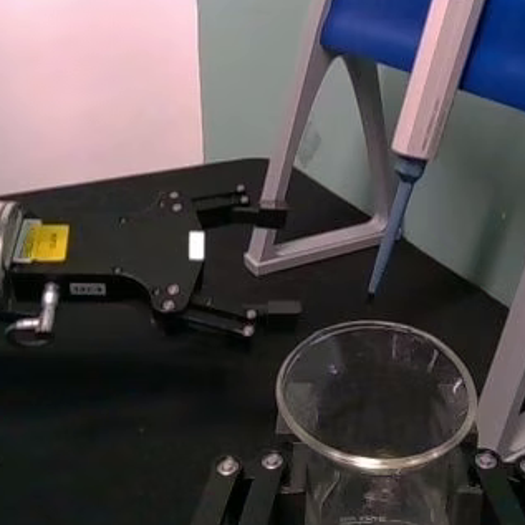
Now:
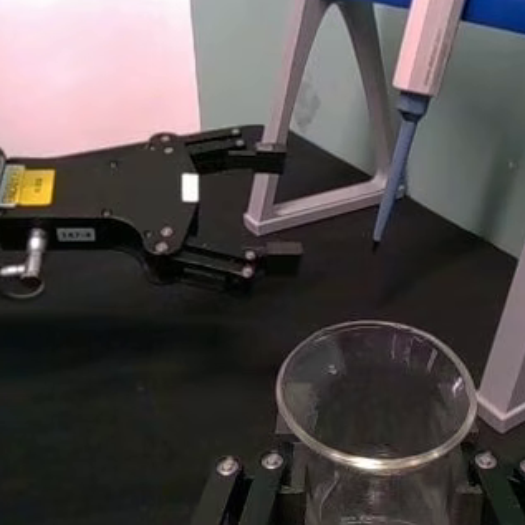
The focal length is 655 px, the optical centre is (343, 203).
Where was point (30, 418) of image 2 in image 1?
[35, 458]
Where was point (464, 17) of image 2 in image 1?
[461, 87]
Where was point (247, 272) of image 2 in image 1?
[248, 331]
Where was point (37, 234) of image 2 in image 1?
[51, 288]
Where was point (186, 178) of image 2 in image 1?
[193, 235]
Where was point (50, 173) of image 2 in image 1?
[64, 228]
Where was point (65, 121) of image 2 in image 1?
[71, 145]
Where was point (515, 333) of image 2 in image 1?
[501, 392]
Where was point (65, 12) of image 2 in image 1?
[76, 40]
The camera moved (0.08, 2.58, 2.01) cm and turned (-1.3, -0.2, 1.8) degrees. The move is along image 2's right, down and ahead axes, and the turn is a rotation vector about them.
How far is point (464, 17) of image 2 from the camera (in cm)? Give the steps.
Match in image 1: (461, 87)
Lens distortion: small
With the camera's turn undone = (461, 87) rotated by (1.3, 0.2, -1.8) degrees = (460, 68)
Shift in y = 68 - 17 = 51 px
Pixels from centre = 68 - 203 = -135 px
Depth = (focal length * move down - pixels from centre * move ahead) / shift = (655 * 2.58 - (-135) * 2.01) / 51 = (1689.9 - (-271.35)) / 51 = 1961.25 / 51 = 38.5 cm
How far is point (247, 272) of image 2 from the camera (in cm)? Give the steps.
Match in image 1: (248, 331)
Lens distortion: small
With the camera's turn undone = (248, 331) rotated by (1.3, 0.2, -1.8) degrees = (255, 318)
Shift in y = 318 - 272 = 46 px
Pixels from centre = 318 - 203 = 115 px
Depth = (focal length * move down - pixels from centre * move ahead) / shift = (655 * 2.58 - 115 * 2.01) / 46 = (1689.9 - 231.15) / 46 = 1458.75 / 46 = 31.7 cm
